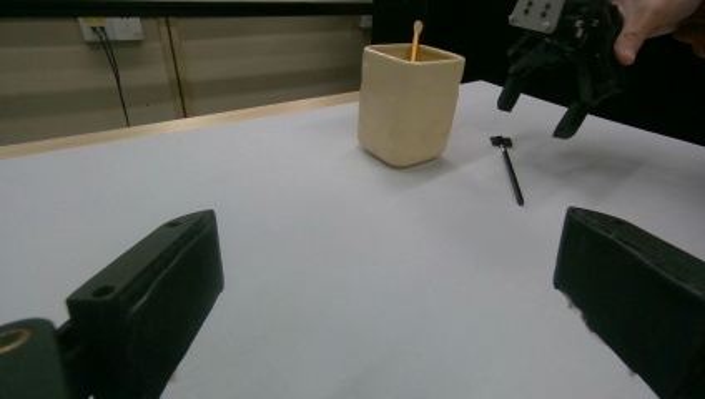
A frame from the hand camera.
> If I'm looking through this camera, how far away is point (391, 275)?
25 centimeters, roughly.
> Give an estimate of the distance between point (391, 275) and point (569, 20).
roughly 28 centimeters
> What's the depth to point (569, 20)?
Roughly 32 centimeters from the viewpoint.
